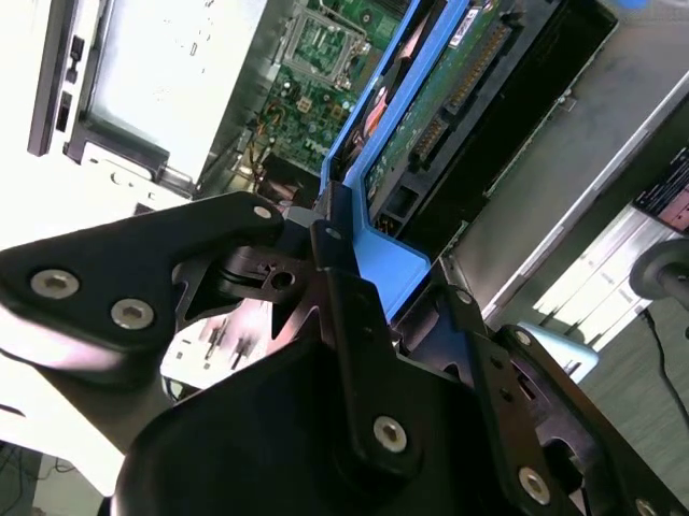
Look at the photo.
Of the two, the spot at pixel (x=182, y=492) and the spot at pixel (x=185, y=277), the farther is the spot at pixel (x=185, y=277).
Of the two, the spot at pixel (x=664, y=420) and the spot at pixel (x=359, y=305), the farther is the spot at pixel (x=664, y=420).
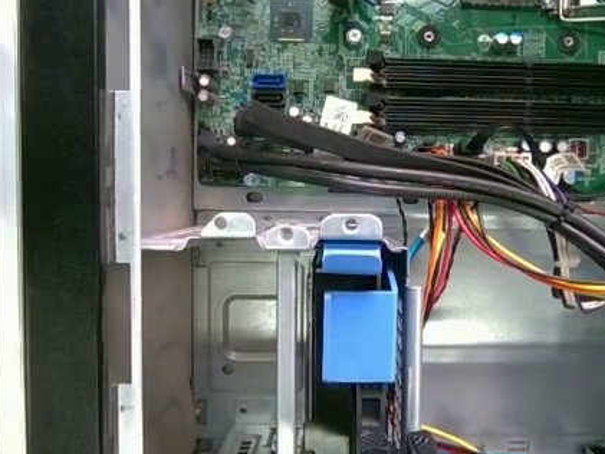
Of the two, the spot at pixel (x=125, y=293) and the spot at pixel (x=561, y=6), the farther is the spot at pixel (x=561, y=6).
Of the two, the spot at pixel (x=559, y=280) and the spot at pixel (x=417, y=447), the farther is the spot at pixel (x=559, y=280).
